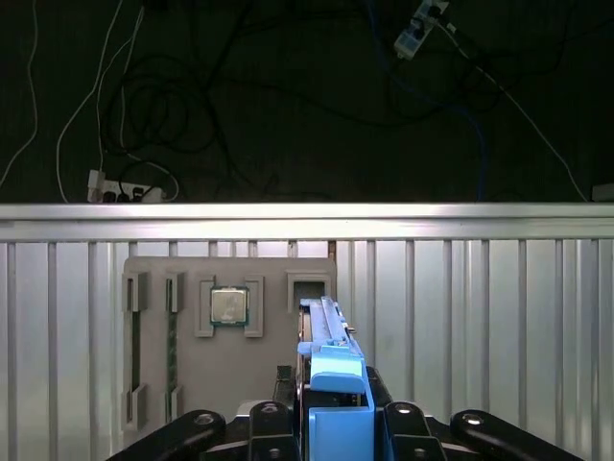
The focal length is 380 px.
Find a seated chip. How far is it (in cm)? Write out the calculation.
Position in the image: (230, 305)
Edges: (229, 286), (229, 325)
Span in pixels = 325 - 286 = 39 px
True span: about 3.7 cm
Depth = focal length * true span / span in pixels = 380 * 3.7 / 39 = 36.1 cm
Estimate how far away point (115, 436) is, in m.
0.38
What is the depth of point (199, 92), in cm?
120.0
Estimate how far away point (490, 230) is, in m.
0.39
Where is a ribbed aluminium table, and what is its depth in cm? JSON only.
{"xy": [480, 318], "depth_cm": 38.9}
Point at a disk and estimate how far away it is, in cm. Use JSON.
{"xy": [323, 331], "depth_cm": 16.7}
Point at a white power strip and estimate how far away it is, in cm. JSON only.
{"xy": [102, 183], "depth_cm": 116.9}
